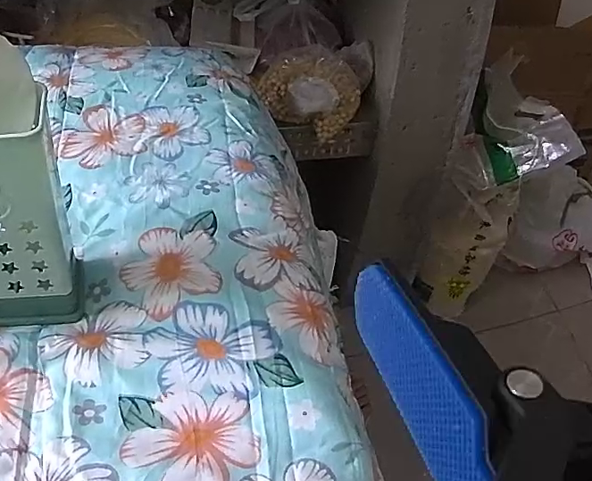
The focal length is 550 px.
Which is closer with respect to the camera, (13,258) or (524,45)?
(13,258)

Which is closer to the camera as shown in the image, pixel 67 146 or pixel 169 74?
pixel 67 146

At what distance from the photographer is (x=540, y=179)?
38.95 inches

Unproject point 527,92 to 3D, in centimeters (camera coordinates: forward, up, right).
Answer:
(90.8, 23.6, 43.0)

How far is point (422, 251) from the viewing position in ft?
3.061

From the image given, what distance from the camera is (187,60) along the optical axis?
1.781 feet

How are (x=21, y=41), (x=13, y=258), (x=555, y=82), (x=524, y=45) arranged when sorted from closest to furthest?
1. (x=13, y=258)
2. (x=21, y=41)
3. (x=524, y=45)
4. (x=555, y=82)

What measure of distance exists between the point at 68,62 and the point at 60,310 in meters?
0.292

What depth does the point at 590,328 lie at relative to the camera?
0.999 m

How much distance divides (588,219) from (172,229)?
933mm

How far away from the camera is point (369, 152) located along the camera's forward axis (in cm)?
77.6

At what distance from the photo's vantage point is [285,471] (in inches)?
11.06

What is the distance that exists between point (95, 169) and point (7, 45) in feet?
0.531

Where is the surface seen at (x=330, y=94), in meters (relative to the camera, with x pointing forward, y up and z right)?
(0.679, 0.181, 0.047)

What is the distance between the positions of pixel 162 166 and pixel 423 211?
53.9cm

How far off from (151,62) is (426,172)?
449 mm

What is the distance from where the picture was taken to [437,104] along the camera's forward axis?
71.6 centimetres

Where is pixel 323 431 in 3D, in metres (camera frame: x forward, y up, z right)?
(0.298, -0.107, 0.020)

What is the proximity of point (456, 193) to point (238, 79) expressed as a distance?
1.498ft

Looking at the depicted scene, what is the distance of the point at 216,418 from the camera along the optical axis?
295mm

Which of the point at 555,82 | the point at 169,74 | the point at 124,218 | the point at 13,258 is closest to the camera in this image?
the point at 13,258

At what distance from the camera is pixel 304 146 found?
0.739 meters

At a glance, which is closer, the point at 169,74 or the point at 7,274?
the point at 7,274
